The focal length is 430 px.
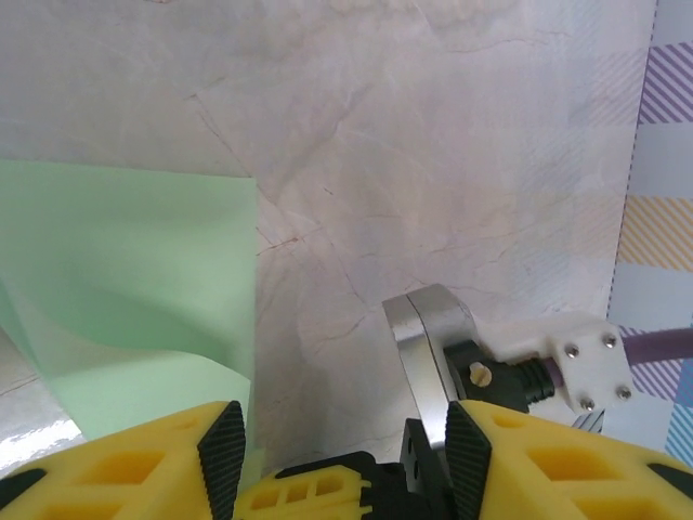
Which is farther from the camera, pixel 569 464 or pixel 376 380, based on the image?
pixel 376 380

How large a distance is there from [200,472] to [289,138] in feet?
0.358

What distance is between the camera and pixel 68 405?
11.1 centimetres

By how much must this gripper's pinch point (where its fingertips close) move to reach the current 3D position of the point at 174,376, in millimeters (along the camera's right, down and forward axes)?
(-52, 0, 38)

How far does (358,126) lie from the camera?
0.168 m

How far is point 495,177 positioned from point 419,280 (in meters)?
0.089

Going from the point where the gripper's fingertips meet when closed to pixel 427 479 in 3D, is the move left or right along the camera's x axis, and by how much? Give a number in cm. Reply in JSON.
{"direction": "right", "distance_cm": 2.8}

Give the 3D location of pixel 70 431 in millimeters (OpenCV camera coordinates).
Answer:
(-72, 46, 113)

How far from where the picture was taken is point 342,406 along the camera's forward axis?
0.627 ft

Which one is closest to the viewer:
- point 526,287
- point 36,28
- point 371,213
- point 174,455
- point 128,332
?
point 174,455

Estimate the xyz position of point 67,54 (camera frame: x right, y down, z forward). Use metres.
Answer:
(-0.063, -0.048, 0.098)

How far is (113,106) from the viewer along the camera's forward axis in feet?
0.348

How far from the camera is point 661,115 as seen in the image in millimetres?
494

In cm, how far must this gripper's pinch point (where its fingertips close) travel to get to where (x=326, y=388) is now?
9.1

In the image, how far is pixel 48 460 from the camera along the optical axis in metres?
0.065

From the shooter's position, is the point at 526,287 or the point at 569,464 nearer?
the point at 569,464

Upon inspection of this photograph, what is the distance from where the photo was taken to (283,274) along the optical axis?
0.154 metres

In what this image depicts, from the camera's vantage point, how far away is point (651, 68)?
0.491 meters

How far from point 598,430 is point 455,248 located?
0.541m

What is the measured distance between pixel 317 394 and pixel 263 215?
0.267ft

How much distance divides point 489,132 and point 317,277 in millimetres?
145

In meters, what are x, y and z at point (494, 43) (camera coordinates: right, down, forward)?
(0.083, -0.118, 0.228)

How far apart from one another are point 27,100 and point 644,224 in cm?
62.6

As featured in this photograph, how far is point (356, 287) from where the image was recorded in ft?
0.603

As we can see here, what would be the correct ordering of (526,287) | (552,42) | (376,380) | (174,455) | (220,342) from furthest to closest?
(526,287), (552,42), (376,380), (220,342), (174,455)

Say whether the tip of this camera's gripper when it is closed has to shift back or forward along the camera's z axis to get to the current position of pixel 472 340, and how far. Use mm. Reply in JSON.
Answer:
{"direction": "forward", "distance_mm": 26}

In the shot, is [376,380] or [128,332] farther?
[376,380]
